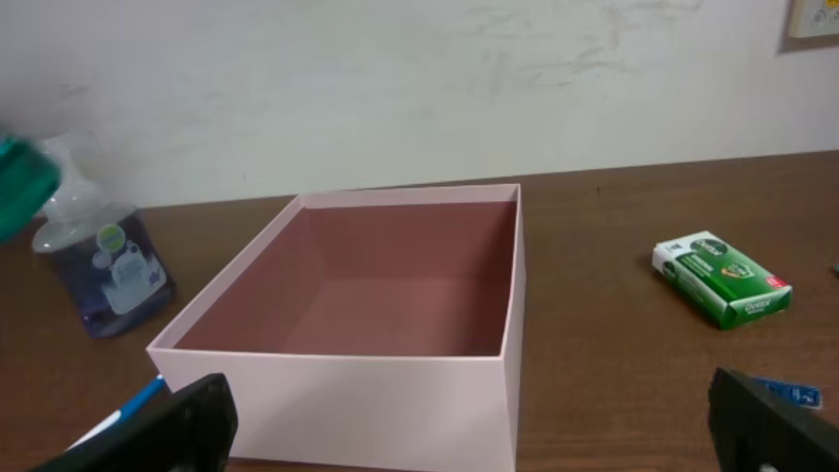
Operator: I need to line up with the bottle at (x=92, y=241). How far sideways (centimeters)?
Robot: Best guess: 31.1 centimeters to the left.
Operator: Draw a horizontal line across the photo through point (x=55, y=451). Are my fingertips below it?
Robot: No.
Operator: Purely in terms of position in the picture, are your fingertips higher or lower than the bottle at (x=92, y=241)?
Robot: The fingertips are lower in the picture.
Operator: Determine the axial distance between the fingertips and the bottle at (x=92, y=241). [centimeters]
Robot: About 27.7 centimeters, forward only.
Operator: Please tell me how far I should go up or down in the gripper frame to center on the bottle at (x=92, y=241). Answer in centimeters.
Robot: Move the gripper 10.2 centimeters down.
